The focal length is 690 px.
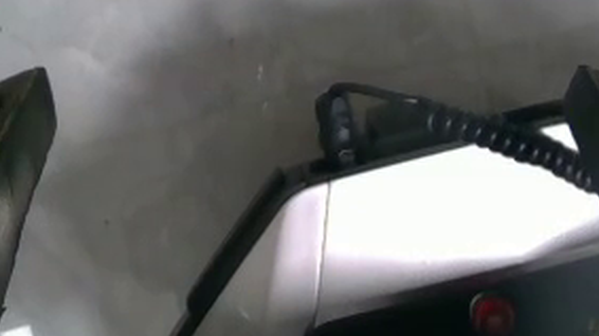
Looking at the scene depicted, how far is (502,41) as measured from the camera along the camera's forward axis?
70.3 cm

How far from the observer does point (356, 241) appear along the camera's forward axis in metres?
0.476

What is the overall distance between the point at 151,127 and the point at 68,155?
9.0 centimetres

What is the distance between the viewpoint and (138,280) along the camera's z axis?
731 mm

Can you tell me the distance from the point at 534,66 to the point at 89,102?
454 millimetres

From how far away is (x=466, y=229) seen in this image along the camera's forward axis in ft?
1.578

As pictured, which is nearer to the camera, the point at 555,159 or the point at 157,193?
the point at 555,159

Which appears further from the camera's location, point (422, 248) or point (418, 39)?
point (418, 39)

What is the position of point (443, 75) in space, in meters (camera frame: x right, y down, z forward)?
(0.144, -0.096, 0.706)

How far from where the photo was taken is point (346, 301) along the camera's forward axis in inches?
19.45

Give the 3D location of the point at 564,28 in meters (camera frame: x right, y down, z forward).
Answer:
(0.266, -0.142, 0.704)

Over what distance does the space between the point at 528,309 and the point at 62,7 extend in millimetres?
502

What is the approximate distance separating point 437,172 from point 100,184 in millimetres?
386

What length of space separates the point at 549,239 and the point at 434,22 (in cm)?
28.4

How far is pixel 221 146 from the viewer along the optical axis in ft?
2.316

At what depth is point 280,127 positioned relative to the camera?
706mm

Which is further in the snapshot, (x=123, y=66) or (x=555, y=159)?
(x=123, y=66)

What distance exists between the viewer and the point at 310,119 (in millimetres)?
704

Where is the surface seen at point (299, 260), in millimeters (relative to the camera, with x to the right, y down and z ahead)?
(-2, 63, 477)

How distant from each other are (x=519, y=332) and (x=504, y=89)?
28.6cm

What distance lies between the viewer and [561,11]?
0.701 m
